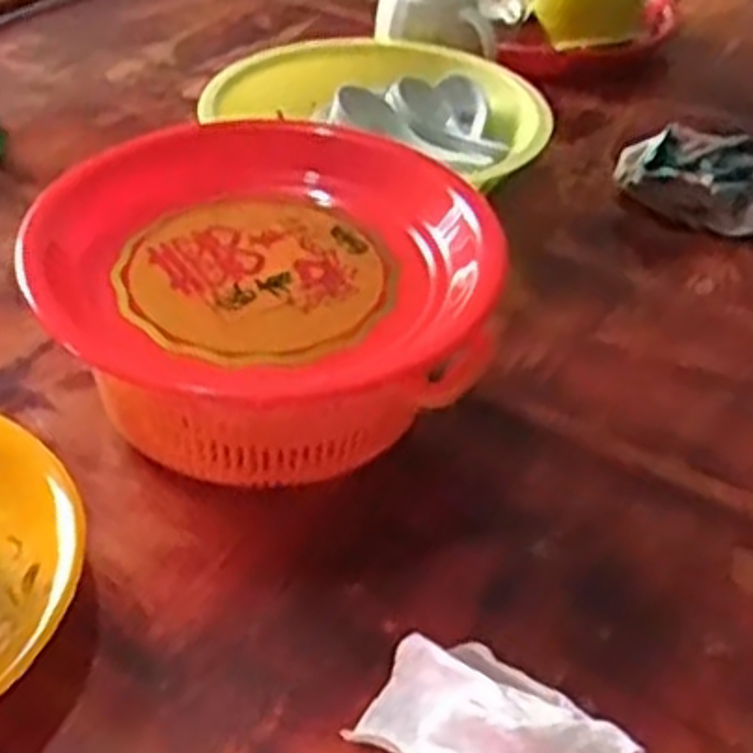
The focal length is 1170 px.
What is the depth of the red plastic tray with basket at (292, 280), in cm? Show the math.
Opposite edges: (13, 265), (509, 265)
Real size ~ 28.2 cm
Apparent size = 509 - 13 = 496 px
Depth = focal length * real size / apparent size = 1170 * 28.2 / 496 = 66.5 cm
